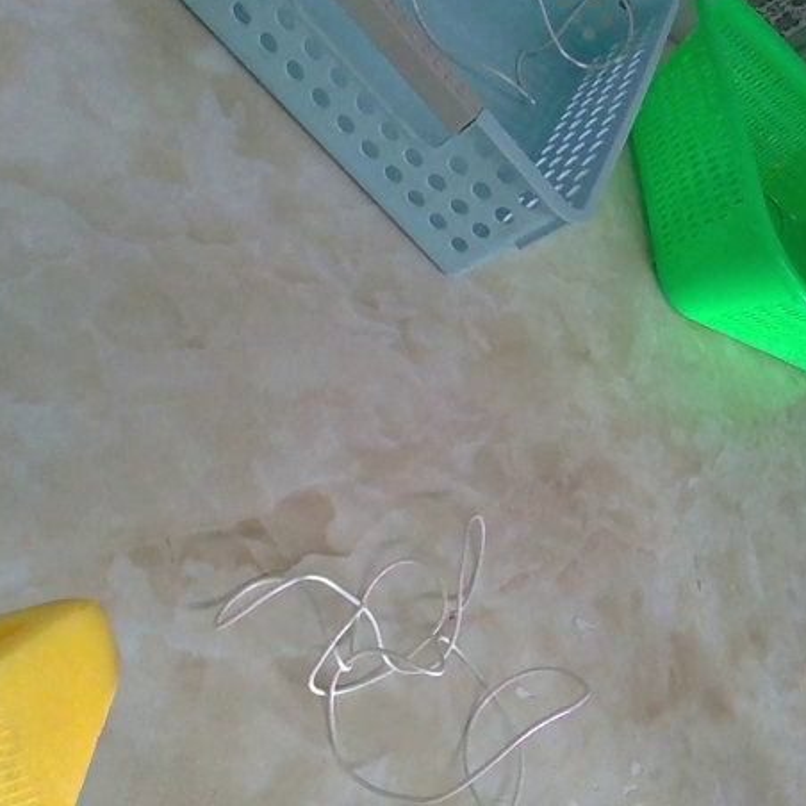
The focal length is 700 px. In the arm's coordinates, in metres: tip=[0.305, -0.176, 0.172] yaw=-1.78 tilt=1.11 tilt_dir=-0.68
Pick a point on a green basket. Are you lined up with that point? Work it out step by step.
Green basket: at (781, 254)
Spot straight below the gripper: (88, 689)
Gap right in the image ≈ 0.290 m
Gap up in the image ≈ 0.243 m
Image right, in the arm's axes = (cos(yaw), sin(yaw)) = (cos(-1.78), sin(-1.78)) = (-0.208, -0.978)
Image up, in the arm's axes = (-sin(yaw), cos(yaw)) = (0.978, -0.208)
Move = gap right × image right + gap up × image up = 0.290 × (-0.208, -0.978) + 0.243 × (0.978, -0.208) = (0.177, -0.334) m
Target = tip + move = (0.305, -0.176) + (0.177, -0.334) = (0.482, -0.510) m
Distance to move = √(0.177² + (-0.334)²) = 0.378 m
Lined up (within 0.02 m)? 0.378 ≥ 0.02, so no
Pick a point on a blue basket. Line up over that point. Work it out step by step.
Blue basket: at (480, 191)
Spot straight below the gripper: (88, 689)
Gap right in the image ≈ 0.093 m
Gap up in the image ≈ 0.201 m
Image right, in the arm's axes = (cos(yaw), sin(yaw)) = (cos(-1.78), sin(-1.78)) = (-0.208, -0.978)
Image up, in the arm's axes = (-sin(yaw), cos(yaw)) = (0.978, -0.208)
Move = gap right × image right + gap up × image up = 0.093 × (-0.208, -0.978) + 0.201 × (0.978, -0.208) = (0.177, -0.133) m
Target = tip + move = (0.305, -0.176) + (0.177, -0.133) = (0.482, -0.309) m
Distance to move = √(0.177² + (-0.133)²) = 0.221 m
Lined up already (within 0.02 m)? 0.221 ≥ 0.02, so no
